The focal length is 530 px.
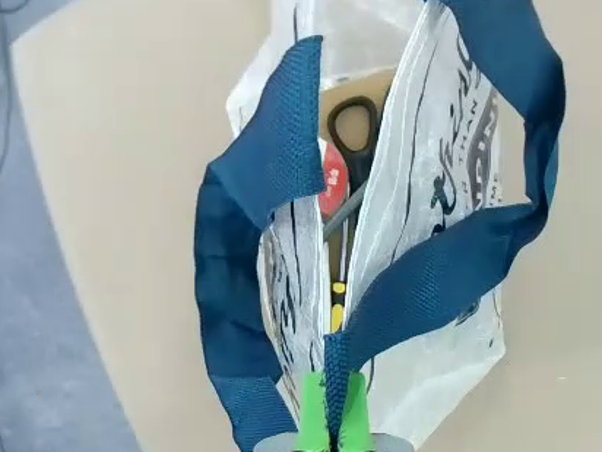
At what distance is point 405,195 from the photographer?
0.439 feet

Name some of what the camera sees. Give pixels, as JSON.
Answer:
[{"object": "black scissor handle", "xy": [351, 127]}]

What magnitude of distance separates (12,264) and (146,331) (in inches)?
48.82

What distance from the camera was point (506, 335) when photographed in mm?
420

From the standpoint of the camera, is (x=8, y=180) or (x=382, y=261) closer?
(x=382, y=261)

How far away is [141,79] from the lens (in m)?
0.454

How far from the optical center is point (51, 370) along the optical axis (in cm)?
148.1

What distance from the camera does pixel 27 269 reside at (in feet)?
4.779

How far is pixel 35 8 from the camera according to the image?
4.373ft

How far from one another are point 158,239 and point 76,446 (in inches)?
54.18

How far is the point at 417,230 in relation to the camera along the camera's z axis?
142mm

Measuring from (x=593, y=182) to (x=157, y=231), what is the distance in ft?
1.248

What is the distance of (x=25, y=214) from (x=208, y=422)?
1226 millimetres

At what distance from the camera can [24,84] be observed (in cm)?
46.6

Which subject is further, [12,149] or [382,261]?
[12,149]

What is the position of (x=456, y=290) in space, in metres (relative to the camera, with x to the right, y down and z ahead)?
(0.047, 0.019, 0.154)

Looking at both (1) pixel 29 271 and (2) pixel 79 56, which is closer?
(2) pixel 79 56

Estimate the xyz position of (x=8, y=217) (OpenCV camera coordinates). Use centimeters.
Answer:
(-89.3, -4.5, 145.1)
